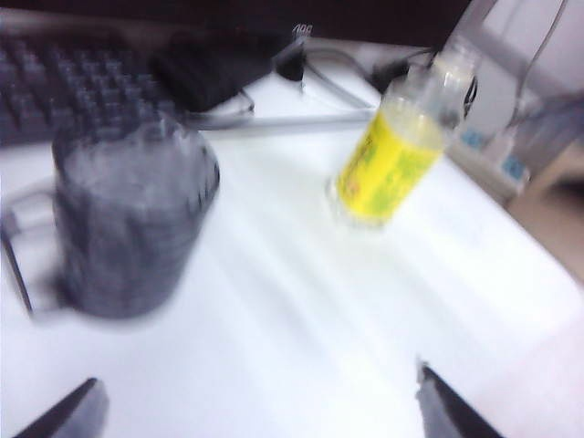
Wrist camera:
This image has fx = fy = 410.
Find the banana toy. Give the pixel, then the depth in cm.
banana toy not found
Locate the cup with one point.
129,229
